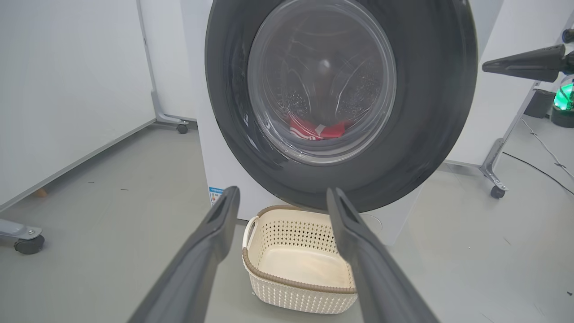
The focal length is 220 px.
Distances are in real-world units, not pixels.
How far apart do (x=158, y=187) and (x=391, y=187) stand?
834 millimetres

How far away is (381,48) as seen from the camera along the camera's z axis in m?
0.389

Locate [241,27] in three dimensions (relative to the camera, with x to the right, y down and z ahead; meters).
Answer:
(-0.087, -0.276, 0.405)

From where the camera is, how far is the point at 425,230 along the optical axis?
0.764m

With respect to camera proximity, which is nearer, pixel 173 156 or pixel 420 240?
pixel 420 240

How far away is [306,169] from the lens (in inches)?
19.69

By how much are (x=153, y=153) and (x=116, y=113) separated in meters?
0.239

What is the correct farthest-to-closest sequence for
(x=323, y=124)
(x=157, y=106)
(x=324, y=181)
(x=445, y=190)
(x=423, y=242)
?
1. (x=157, y=106)
2. (x=445, y=190)
3. (x=423, y=242)
4. (x=323, y=124)
5. (x=324, y=181)

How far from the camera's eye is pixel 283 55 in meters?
0.460

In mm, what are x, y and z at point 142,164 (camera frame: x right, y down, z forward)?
(-651, -37, 972)

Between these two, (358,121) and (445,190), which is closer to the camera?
(358,121)

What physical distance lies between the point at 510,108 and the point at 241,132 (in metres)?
1.145

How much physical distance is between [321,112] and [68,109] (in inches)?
36.54

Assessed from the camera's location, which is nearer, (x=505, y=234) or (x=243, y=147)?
(x=243, y=147)

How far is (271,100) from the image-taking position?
0.520 metres

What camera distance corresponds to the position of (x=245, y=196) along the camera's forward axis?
639 millimetres

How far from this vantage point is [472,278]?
24.04 inches

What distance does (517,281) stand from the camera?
1.989 ft

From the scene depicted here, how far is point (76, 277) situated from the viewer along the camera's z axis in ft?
1.705

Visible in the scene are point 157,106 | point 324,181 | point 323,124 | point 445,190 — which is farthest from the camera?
point 157,106

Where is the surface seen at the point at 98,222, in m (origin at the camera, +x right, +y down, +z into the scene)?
(-0.601, 0.158, 0.675)

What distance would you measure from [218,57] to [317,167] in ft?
1.000

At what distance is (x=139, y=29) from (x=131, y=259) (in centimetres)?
108.9
